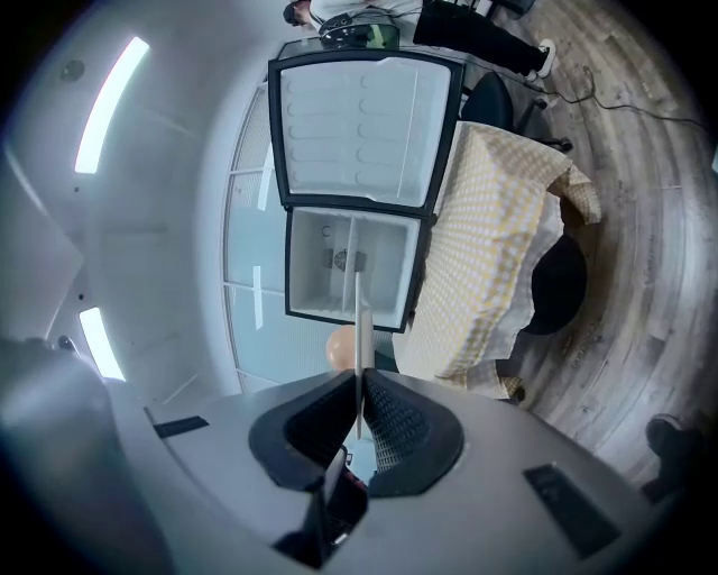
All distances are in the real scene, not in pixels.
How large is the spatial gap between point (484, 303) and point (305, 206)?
0.513 meters

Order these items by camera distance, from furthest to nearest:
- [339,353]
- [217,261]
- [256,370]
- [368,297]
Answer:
1. [256,370]
2. [217,261]
3. [368,297]
4. [339,353]

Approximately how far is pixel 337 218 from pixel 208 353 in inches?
98.62

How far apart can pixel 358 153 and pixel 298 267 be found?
437 mm

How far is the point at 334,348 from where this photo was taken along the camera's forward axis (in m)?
0.141

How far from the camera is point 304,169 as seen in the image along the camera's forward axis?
397 mm

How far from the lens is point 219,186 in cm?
126.3

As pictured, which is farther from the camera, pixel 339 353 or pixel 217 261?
pixel 217 261

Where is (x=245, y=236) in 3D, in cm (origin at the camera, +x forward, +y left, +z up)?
(135.5, 106.0, 46.5)

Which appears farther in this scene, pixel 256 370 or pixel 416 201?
pixel 256 370

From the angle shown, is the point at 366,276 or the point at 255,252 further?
the point at 255,252

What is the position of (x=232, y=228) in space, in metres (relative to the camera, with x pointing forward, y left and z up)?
(1.351, 1.217, 0.558)

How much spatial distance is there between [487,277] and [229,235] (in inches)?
75.59

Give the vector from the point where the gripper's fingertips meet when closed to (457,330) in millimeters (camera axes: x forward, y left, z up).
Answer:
(185, -192, -30)

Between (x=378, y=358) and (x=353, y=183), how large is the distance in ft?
3.979

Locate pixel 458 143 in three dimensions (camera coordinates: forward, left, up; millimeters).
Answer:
(318, -250, 365)

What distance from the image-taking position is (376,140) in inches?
12.93

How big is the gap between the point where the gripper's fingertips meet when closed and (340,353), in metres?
0.034

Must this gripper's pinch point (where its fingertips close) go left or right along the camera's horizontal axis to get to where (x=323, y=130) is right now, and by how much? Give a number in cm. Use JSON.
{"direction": "left", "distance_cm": 8.2}

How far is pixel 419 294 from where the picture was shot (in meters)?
0.569

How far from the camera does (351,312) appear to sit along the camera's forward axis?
650 mm

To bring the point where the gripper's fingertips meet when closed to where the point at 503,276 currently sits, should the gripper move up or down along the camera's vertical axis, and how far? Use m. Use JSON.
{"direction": "up", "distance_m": 0.068}

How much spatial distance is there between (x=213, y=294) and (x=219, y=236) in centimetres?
64.6

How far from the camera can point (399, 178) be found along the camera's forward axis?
379mm

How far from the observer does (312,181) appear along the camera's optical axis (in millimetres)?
420

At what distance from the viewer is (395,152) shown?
0.338m

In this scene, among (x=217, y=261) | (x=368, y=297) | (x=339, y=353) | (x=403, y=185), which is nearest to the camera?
(x=339, y=353)
